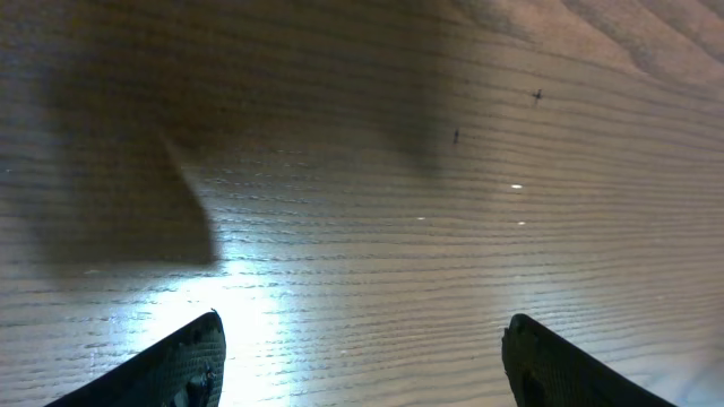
Prompt: What's the camera's distance to the spot at (207,210)? Reply in plain English.
Response: The camera is 101 millimetres from the spot at (207,210).

Prompt: Camera distance of the spot at (24,101)? Reply in plain English.
Response: Estimated at 79 millimetres.

Prompt: How far is the spot at (36,332) from me, looking through this camera? Reply in plain English.
Response: Somewhere near 92 millimetres.

Prompt: Judging from the image, how far is the spot at (24,101) from the spot at (224,107)? Reply in plain English.
Response: approx 41 millimetres

Prompt: What's the camera's distance to the spot at (223,249)? Reply in plain English.
Response: Estimated at 106 millimetres.

